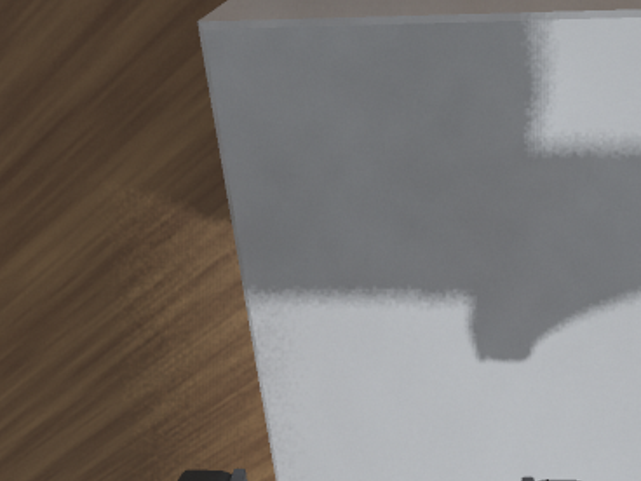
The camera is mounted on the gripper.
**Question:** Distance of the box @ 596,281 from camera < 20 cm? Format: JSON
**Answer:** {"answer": true}

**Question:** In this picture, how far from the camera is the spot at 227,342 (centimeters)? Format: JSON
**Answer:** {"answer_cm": 14.2}

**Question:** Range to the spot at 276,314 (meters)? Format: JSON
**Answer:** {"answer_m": 0.099}

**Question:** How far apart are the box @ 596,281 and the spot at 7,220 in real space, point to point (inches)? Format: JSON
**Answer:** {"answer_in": 4.4}

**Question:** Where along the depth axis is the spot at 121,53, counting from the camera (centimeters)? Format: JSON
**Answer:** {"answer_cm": 11.3}

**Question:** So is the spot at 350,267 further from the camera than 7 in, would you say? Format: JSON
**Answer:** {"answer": false}

